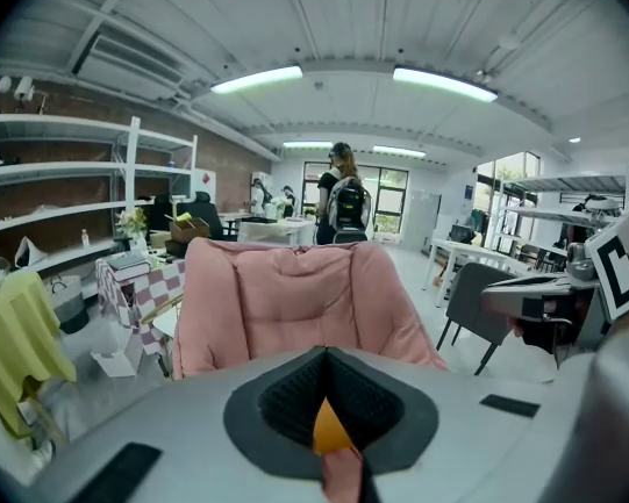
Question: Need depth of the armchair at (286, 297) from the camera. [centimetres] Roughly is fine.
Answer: 48 cm

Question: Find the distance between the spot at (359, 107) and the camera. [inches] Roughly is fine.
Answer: 103 in

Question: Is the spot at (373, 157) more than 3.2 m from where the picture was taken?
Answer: yes

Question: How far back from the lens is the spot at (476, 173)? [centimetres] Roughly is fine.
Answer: 402 cm

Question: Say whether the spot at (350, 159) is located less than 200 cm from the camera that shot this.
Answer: yes

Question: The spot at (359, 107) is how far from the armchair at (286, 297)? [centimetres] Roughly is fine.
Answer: 358 cm

